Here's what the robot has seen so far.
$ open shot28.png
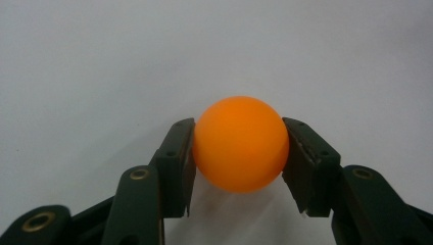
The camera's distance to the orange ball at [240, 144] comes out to 6.9cm.
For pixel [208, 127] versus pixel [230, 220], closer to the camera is pixel [208, 127].
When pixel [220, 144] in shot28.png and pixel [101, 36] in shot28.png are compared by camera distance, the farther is pixel [101, 36] in shot28.png.
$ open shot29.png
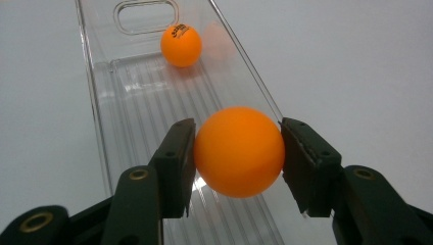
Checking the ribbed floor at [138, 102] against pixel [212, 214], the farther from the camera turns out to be the ribbed floor at [138, 102].
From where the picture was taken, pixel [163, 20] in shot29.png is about 26.3cm away.
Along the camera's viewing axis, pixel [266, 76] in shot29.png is 24.3cm out.
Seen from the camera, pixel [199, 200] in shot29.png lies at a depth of 17.2cm.
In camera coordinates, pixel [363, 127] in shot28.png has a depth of 14.7cm.
